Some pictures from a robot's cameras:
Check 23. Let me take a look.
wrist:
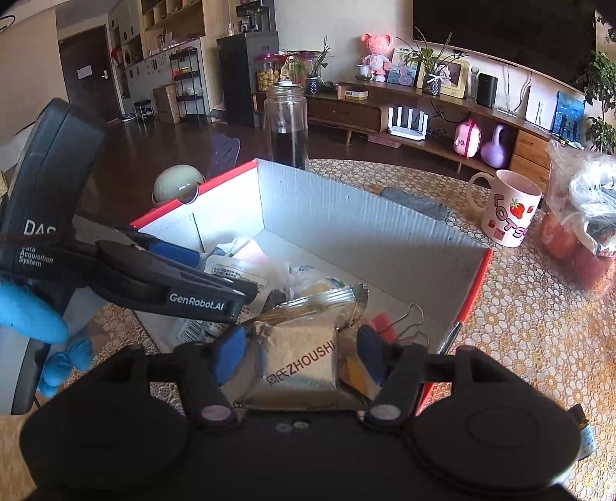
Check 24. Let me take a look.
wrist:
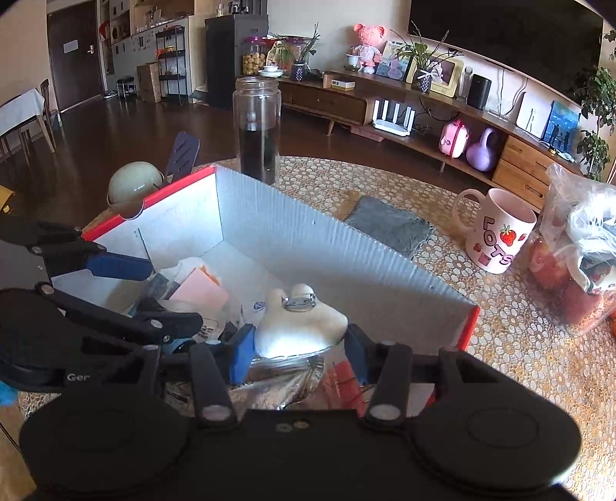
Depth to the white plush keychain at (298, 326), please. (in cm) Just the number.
13.5
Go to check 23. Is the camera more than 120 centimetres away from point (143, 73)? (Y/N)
Y
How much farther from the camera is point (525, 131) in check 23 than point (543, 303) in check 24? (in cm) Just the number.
72.8
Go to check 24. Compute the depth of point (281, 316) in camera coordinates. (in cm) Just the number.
13.9
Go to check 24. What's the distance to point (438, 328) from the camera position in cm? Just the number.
19.3
